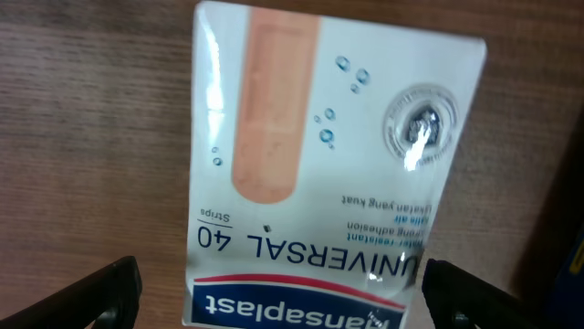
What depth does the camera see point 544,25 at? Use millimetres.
Somewhere near 118 millimetres.
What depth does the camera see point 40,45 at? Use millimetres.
Somewhere near 119 millimetres.
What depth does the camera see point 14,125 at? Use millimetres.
Somewhere near 126 millimetres.
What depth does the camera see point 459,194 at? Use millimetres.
Somewhere near 133 millimetres.
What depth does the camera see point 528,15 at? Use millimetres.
Somewhere near 117 millimetres.
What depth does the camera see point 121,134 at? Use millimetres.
Somewhere near 127 millimetres.
